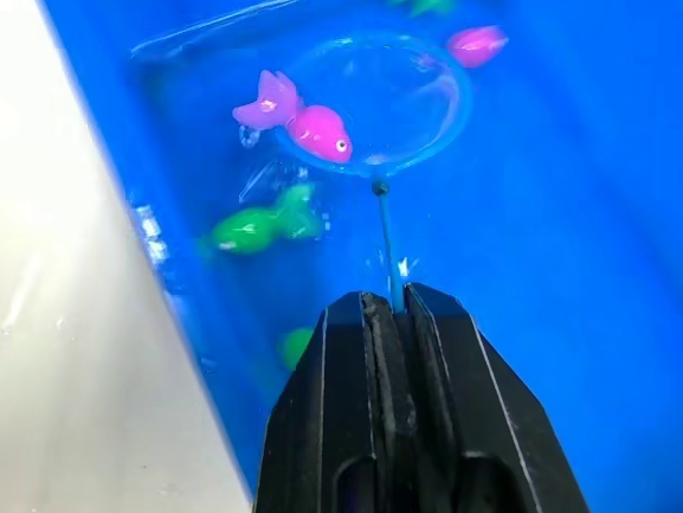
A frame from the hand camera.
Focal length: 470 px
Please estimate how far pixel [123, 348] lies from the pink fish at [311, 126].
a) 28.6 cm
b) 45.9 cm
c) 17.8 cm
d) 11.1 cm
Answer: d
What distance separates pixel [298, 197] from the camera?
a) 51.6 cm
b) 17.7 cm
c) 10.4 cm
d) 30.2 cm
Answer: b
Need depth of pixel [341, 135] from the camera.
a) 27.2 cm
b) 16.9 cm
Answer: b
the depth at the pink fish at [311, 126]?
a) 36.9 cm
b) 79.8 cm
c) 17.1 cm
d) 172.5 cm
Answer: c
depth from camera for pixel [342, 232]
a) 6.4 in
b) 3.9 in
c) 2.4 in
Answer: a
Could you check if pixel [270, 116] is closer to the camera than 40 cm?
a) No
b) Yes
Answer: b
